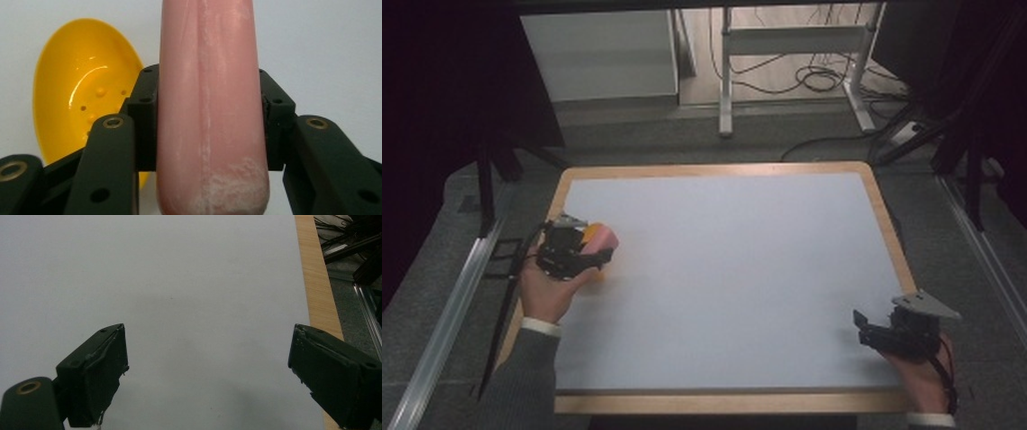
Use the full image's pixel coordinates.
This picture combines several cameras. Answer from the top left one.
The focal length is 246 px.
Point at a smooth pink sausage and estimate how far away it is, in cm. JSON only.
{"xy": [208, 91], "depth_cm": 7.3}
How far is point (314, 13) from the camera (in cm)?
26.3
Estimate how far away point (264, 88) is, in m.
0.090
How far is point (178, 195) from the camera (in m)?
0.067
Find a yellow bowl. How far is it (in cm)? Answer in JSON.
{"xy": [79, 91], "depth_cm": 18.4}
